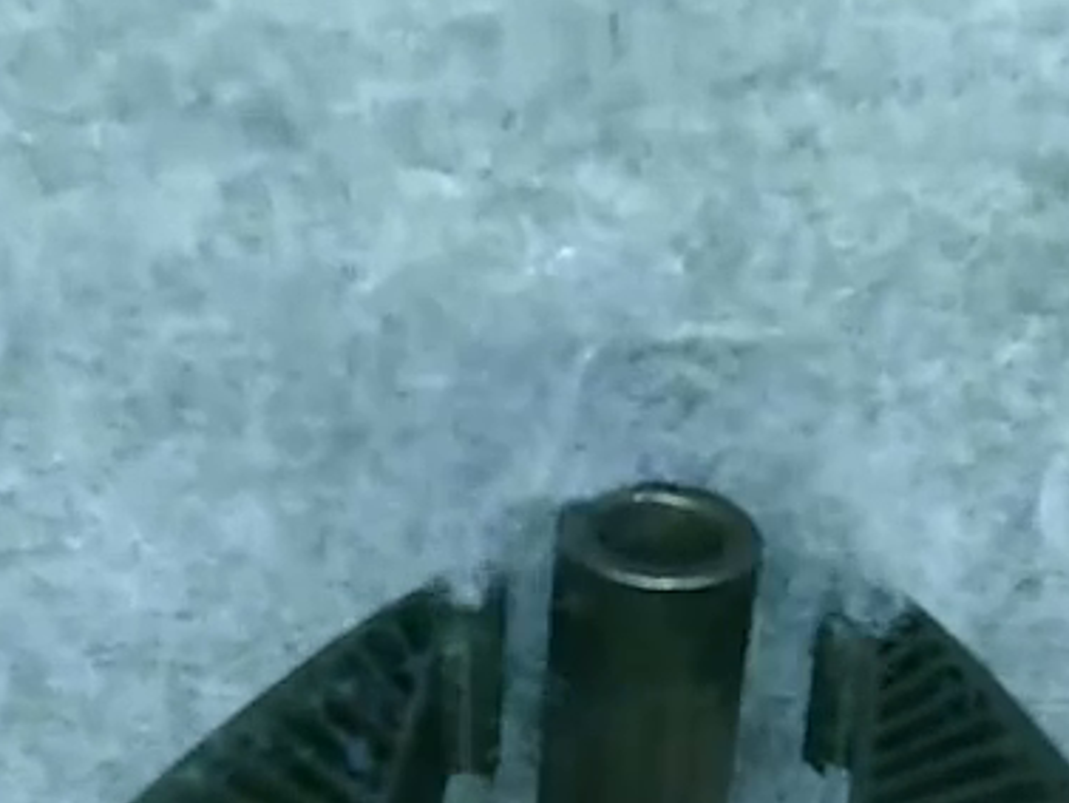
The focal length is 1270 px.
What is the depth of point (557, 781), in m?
0.118
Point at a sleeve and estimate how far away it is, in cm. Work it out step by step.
Location: (642, 651)
Endpoints: (546, 682), (741, 700)
Span in pixels = √((741 - 546)² + (700 - 682)²) = 196 px
True span ≈ 1.8 cm
Depth = focal length · true span / span in pixels = 1270 · 1.8 / 196 = 11.7 cm
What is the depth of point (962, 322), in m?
0.111
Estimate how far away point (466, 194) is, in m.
0.108
